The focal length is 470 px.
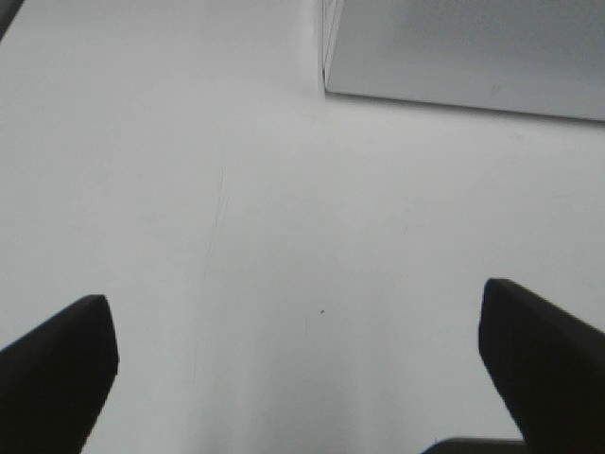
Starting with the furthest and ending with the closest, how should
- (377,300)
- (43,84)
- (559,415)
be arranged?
(43,84) → (377,300) → (559,415)

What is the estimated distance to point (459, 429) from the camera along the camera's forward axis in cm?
32.4

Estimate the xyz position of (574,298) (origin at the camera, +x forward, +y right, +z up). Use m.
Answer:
(0.383, 0.222, -0.075)

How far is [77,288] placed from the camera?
369 mm

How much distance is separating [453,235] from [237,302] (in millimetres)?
193

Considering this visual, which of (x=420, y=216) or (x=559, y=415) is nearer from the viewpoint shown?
(x=559, y=415)

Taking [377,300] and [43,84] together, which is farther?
[43,84]

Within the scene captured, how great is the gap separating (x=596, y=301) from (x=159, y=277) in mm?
355

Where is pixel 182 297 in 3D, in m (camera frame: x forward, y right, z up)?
(0.370, -0.093, -0.072)

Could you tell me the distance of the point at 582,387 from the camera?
8.3 centimetres

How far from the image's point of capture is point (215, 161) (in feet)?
1.454

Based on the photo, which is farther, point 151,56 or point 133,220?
point 151,56

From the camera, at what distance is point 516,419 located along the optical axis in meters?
0.108

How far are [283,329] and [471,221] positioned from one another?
19.2cm

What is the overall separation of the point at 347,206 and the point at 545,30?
0.762ft

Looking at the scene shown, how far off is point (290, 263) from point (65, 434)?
29.3 centimetres

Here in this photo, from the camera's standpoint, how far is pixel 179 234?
0.400 m

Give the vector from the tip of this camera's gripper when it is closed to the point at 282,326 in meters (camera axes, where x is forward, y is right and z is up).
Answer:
(0.237, -0.014, -0.061)

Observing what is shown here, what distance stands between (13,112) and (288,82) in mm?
276

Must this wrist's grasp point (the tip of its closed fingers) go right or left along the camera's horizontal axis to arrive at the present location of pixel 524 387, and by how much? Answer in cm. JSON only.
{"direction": "right", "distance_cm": 4.9}

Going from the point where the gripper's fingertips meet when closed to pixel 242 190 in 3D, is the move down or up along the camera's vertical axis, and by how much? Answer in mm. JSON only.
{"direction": "up", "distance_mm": 46}

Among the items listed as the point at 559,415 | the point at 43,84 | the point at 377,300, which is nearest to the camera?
the point at 559,415

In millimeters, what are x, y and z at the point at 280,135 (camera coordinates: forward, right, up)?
(463, -20, 70)

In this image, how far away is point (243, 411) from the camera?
0.326 meters

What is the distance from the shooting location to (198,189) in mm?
425

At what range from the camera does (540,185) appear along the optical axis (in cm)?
44.3

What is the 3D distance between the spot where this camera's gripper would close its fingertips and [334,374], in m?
0.239
